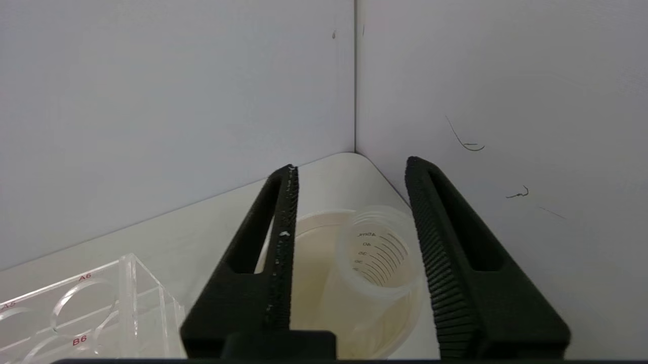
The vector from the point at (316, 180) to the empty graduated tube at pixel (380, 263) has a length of 172 mm.
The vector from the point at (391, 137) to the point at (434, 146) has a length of 55 mm.
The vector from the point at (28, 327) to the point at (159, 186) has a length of 134 mm.
